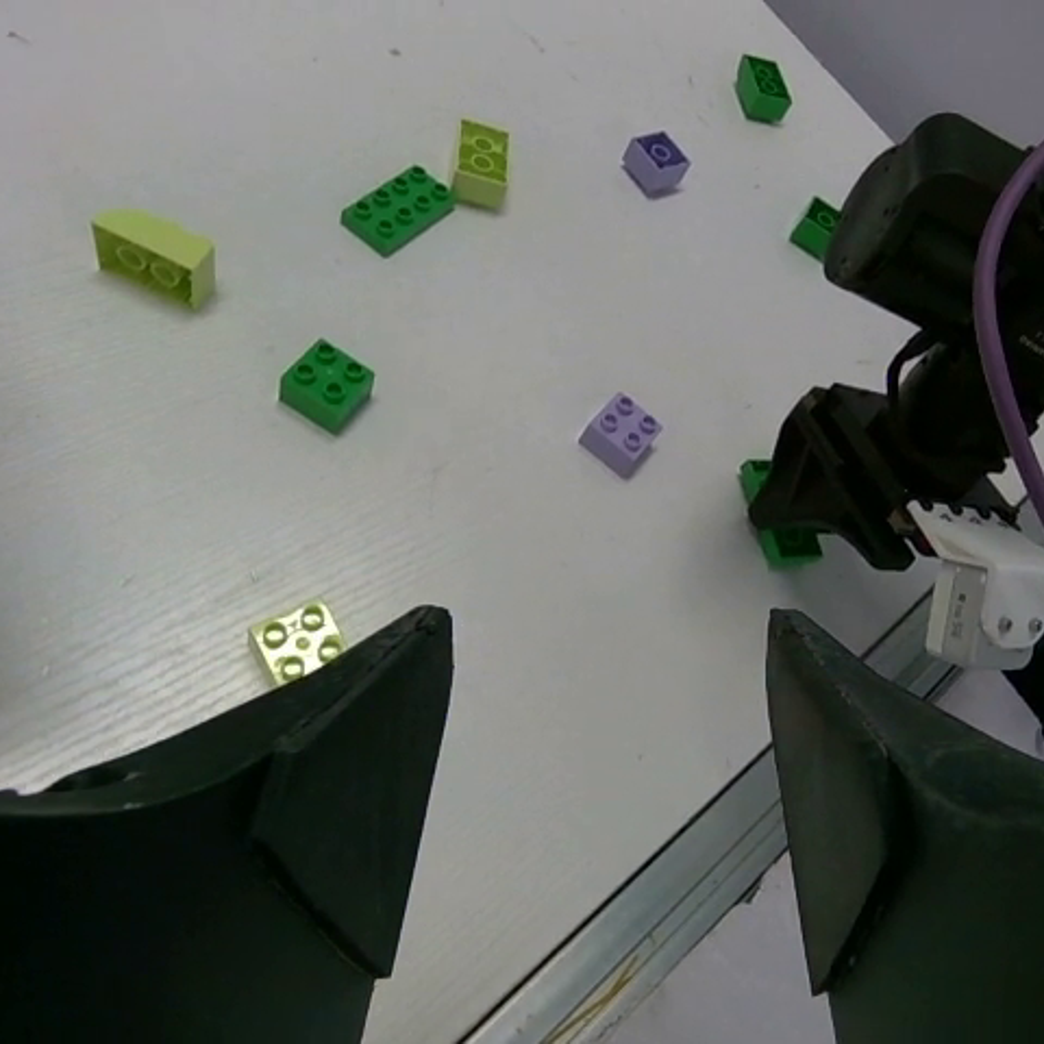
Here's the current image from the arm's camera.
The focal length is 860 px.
- Would the yellow-green lego near (142, 249) need a longer hook than the dark green lego near (762, 88) to pull it in to the camera?
A: no
B: yes
- A: no
- Compared with panning left, does panning the camera right carry less or more chance of the yellow-green lego near (142, 249) blocking the middle of the view?
A: less
B: more
- A: less
- Relative to the dark green lego near (762, 88), is steering to the left a move toward or away from it?
A: toward
B: away from
- B: away from
- If the arm drove the camera straight at either of the yellow-green lego near (142, 249) or the dark green lego near (762, 88) at the same speed, which would leave more time to stop before impact?
A: the dark green lego
B: the yellow-green lego
- A: the dark green lego
- If this photo were printed on thin paper and held up to a light, would the lavender lego near (620, 433) look to the right or left of the yellow-green lego near (142, 249) when seen from the back?
A: right
B: left
- B: left
- Suppose a haze effect is added that grows stronger toward the top of the picture; which of the lavender lego near (620, 433) or the dark green lego near (762, 88) looks hazier?
A: the dark green lego
B: the lavender lego
- A: the dark green lego
